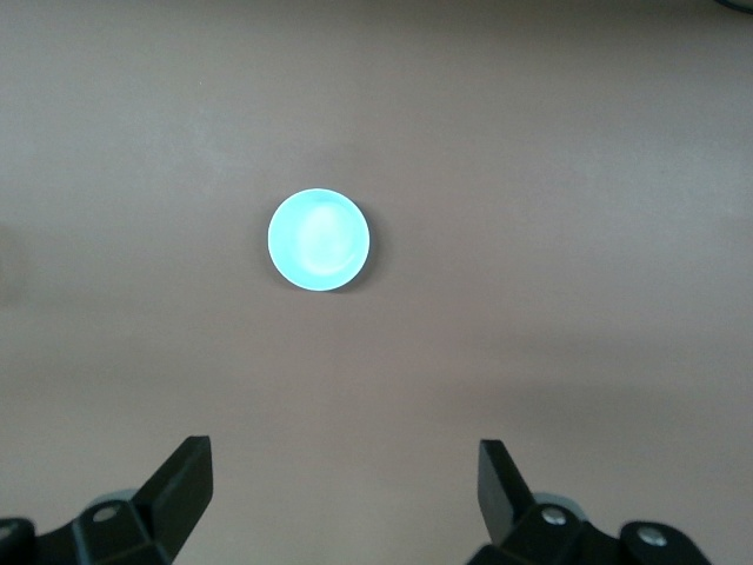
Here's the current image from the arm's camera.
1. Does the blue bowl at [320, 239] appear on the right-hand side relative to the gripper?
no
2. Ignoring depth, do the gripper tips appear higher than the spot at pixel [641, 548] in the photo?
yes
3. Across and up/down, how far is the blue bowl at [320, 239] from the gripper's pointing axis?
6.0cm to the left and 6.8cm up
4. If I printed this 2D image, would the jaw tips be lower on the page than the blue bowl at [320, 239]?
yes
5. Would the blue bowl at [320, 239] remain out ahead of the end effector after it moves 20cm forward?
yes
